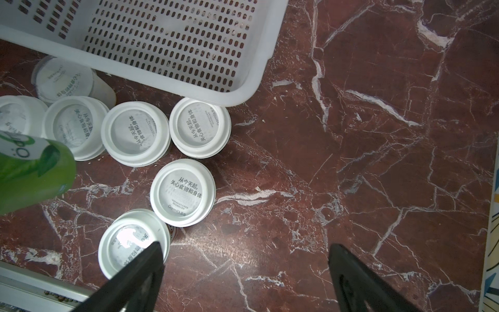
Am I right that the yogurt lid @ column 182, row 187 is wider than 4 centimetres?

yes

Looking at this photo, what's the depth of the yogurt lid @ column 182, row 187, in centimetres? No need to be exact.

20 centimetres

